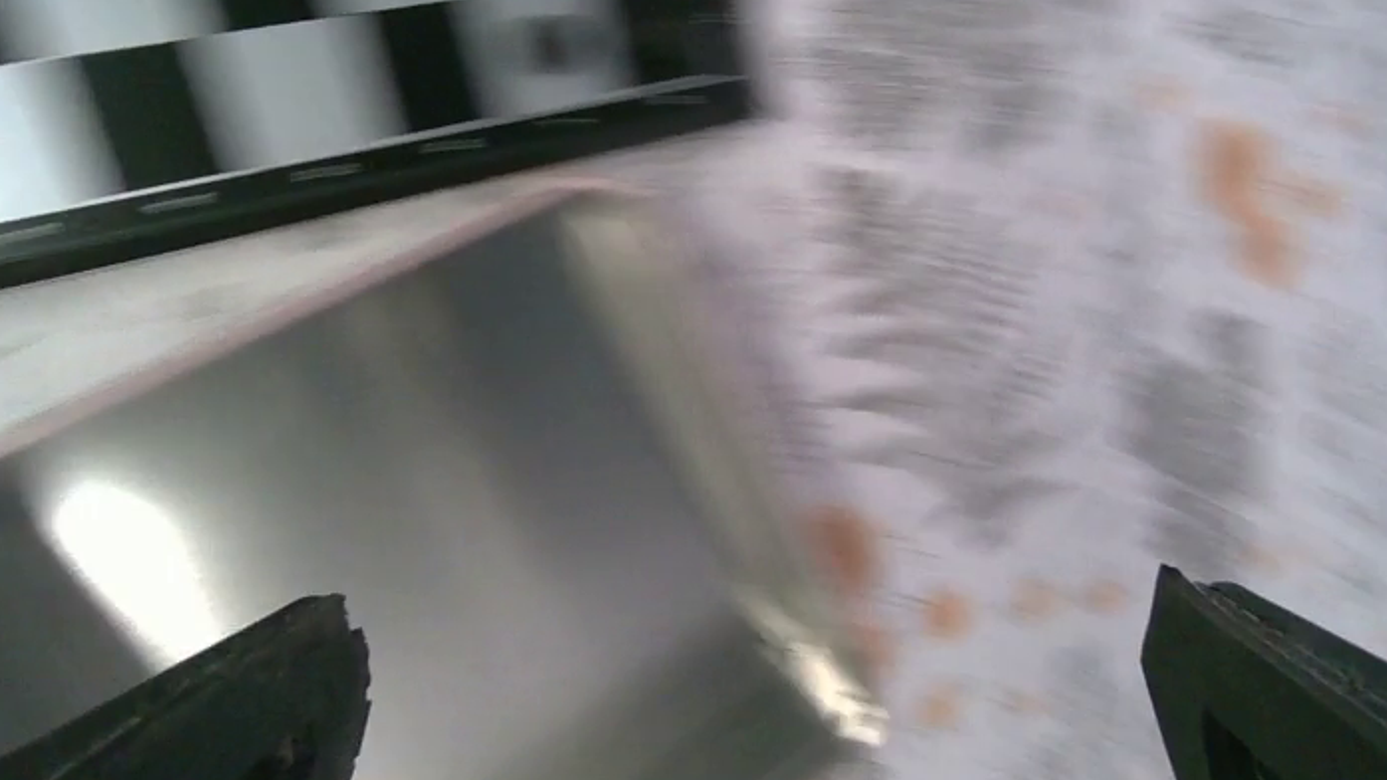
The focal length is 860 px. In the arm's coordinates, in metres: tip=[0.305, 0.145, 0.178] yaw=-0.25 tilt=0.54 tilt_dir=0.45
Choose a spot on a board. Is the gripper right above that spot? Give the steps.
Board: pixel (245, 40)
Where the gripper would land: (540, 398)
Gap right in the picture ≈ -0.068 m
Gap up in the picture ≈ 0.095 m
Picture right, in the arm's axes = (cos(yaw), sin(yaw)) = (cos(-0.25), sin(-0.25)) = (0.969, -0.247)
Picture up, in the arm's axes = (-sin(yaw), cos(yaw)) = (0.247, 0.969)
Move = gap right * picture right + gap up * picture up = -0.068 * (0.969, -0.247) + 0.095 * (0.247, 0.969) = (-0.042, 0.109) m
New position = tip + move = (0.305, 0.145) + (-0.042, 0.109) = (0.263, 0.254) m
Distance to move = sqrt((-0.042)^2 + 0.109^2) = 0.117 m
Lined up (within 0.02 m)? 0.117 >= 0.02, so no
